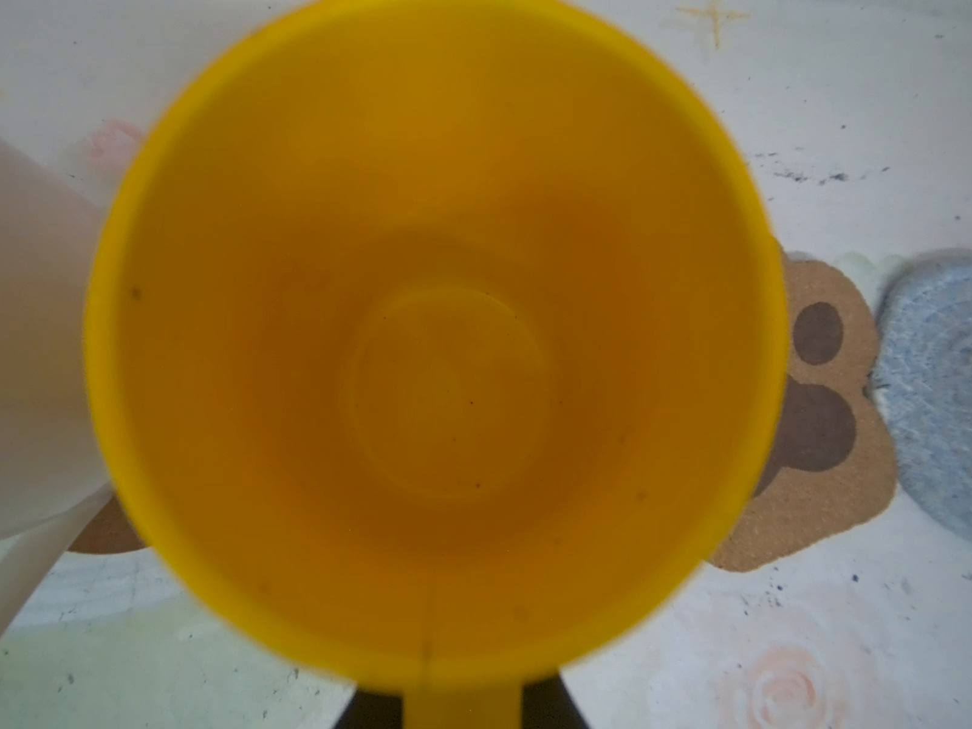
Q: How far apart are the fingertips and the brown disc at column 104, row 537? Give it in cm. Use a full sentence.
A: Measured from the fingertips, the brown disc at column 104, row 537 is 12.6 centimeters away.
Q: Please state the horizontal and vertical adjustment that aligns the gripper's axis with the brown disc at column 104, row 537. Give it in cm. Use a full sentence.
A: To line the gripper up with the brown disc at column 104, row 537 in its own frame, it should move 11.8 centimeters to the left and 2.6 centimeters down.
